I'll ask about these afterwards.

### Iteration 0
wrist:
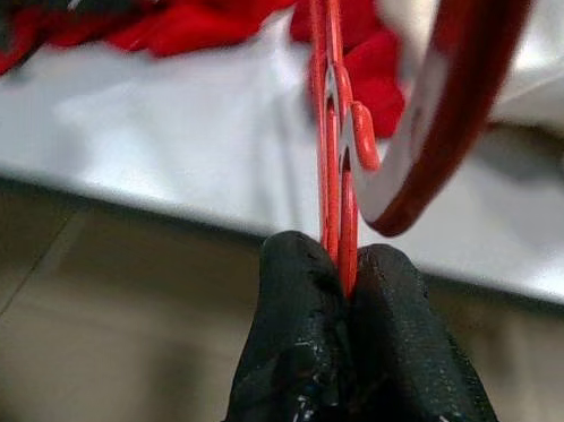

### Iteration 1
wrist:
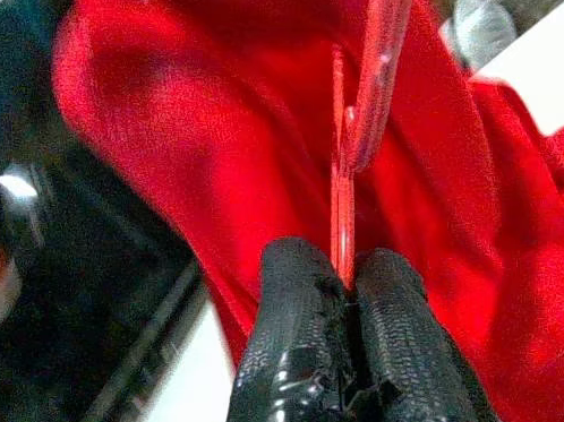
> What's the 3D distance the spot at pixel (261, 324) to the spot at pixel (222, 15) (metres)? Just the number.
0.103
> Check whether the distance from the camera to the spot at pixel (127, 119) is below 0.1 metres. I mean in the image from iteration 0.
Nope
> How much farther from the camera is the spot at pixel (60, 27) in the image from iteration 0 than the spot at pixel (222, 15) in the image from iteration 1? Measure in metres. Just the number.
0.124
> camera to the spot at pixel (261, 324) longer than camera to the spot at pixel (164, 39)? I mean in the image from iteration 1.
Nope
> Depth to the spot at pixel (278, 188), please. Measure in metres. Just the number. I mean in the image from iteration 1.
0.134
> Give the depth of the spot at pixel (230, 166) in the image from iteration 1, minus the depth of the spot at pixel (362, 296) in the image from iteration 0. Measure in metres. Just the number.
0.058
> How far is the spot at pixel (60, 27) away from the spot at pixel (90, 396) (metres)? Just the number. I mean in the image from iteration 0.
0.772
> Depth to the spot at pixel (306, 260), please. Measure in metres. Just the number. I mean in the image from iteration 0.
0.078
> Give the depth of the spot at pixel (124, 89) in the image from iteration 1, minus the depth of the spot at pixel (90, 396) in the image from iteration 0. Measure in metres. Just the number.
-0.719
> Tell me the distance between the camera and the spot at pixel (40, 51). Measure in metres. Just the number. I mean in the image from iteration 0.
0.260
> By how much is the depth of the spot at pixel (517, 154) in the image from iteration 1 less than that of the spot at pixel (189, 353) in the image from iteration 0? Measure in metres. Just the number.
0.642
